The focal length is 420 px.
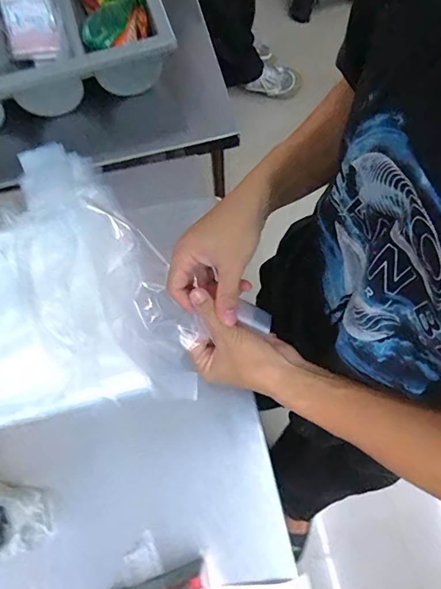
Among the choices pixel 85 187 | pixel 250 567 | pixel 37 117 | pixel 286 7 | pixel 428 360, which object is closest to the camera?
pixel 428 360

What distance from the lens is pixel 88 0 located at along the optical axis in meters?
0.616

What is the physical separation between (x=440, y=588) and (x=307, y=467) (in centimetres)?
109.9

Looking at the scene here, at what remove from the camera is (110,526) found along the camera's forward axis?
45.5 centimetres

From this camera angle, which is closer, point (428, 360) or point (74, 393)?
point (428, 360)

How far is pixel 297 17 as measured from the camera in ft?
5.568

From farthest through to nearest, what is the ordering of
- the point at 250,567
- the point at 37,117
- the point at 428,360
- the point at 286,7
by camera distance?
the point at 286,7 → the point at 37,117 → the point at 250,567 → the point at 428,360

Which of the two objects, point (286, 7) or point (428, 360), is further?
point (286, 7)

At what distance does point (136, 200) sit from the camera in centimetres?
57.8

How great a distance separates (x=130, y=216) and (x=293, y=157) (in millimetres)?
245

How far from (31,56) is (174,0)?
590mm

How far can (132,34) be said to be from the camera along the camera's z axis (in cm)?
59.4

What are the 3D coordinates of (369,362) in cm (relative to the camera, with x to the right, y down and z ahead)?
(12.2, 5.5, 34.2)

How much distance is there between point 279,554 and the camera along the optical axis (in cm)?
43.3

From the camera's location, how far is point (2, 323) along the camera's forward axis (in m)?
0.498

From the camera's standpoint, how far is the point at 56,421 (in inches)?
18.49

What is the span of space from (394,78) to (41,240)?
0.598 metres

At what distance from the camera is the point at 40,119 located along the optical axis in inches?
25.15

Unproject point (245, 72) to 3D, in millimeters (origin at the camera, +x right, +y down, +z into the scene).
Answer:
(94, -828, 1559)

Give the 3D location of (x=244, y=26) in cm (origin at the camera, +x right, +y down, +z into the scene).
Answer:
(8.1, -91.0, 141.6)

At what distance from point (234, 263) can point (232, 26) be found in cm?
123.8

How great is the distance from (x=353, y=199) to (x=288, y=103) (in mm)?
1660
